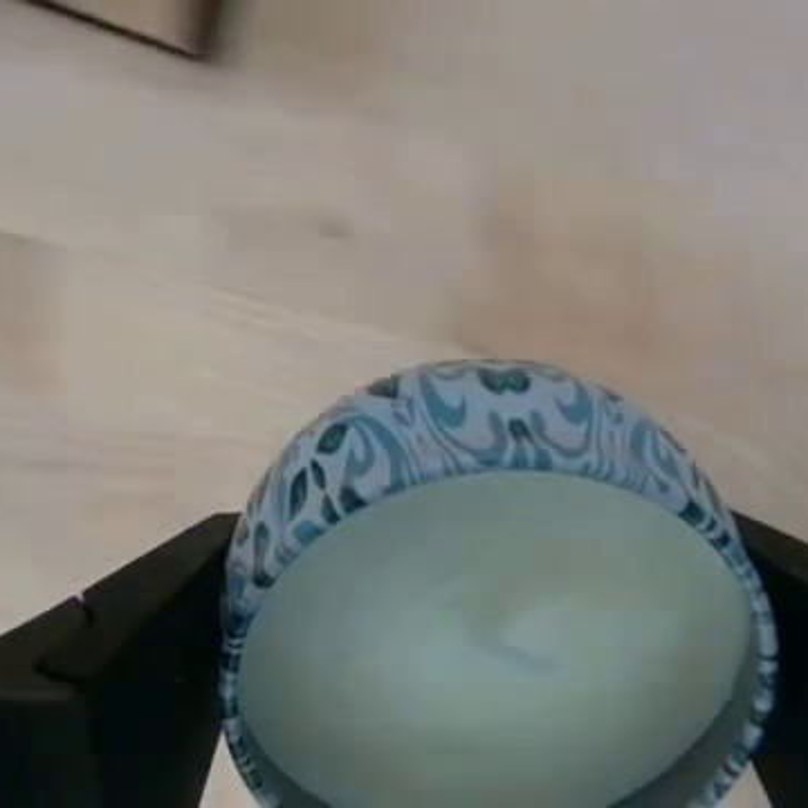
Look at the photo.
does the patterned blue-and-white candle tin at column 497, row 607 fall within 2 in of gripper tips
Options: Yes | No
Yes
